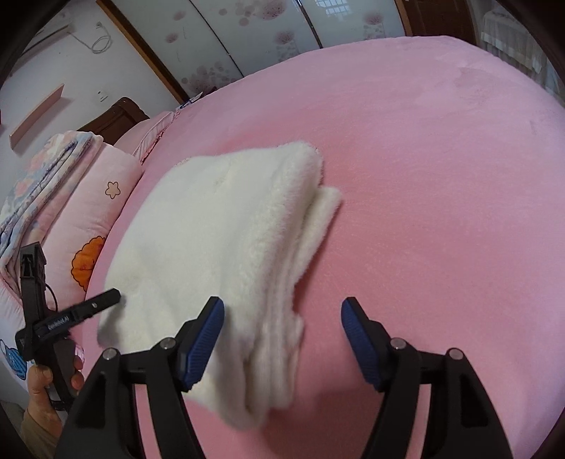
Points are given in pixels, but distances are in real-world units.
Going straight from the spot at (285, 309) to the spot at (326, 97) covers 17 in.
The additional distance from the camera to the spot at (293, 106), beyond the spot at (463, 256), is 11 in.
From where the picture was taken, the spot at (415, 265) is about 6 in away.
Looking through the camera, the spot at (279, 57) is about 49 in away.
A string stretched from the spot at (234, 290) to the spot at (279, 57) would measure 74 in.
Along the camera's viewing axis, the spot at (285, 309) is 6 in out.
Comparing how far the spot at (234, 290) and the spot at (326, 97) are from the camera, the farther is the spot at (326, 97).
